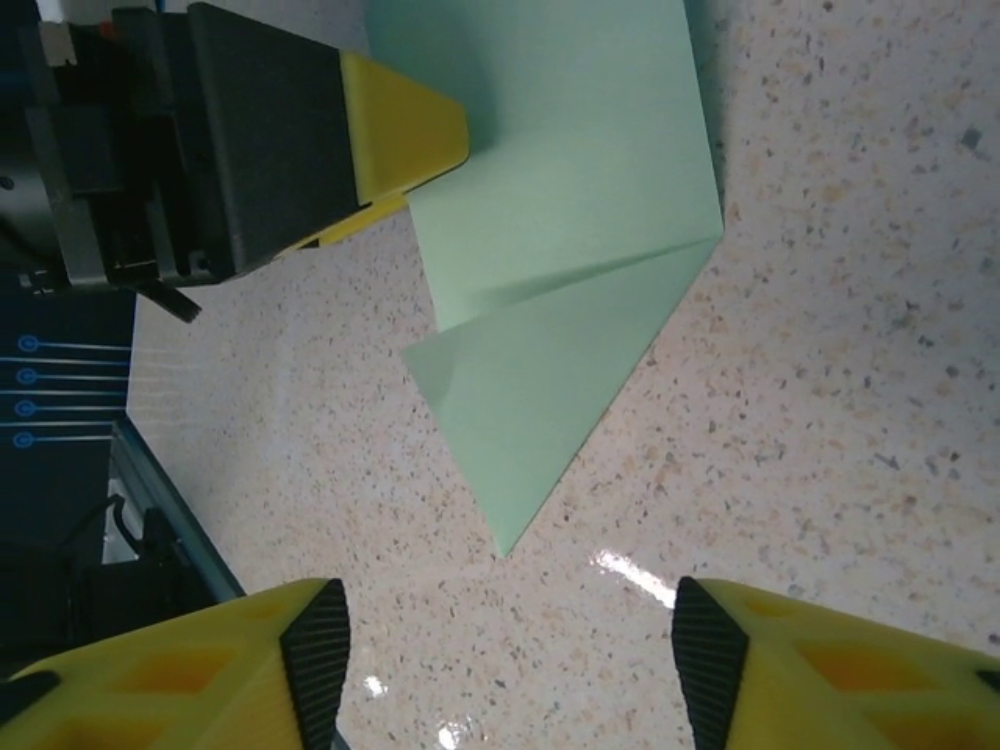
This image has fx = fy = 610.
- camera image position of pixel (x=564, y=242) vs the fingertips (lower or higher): higher
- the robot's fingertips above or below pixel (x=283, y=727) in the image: above
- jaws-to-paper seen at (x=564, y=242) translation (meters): 0.02 right, 0.03 up, 0.12 forward
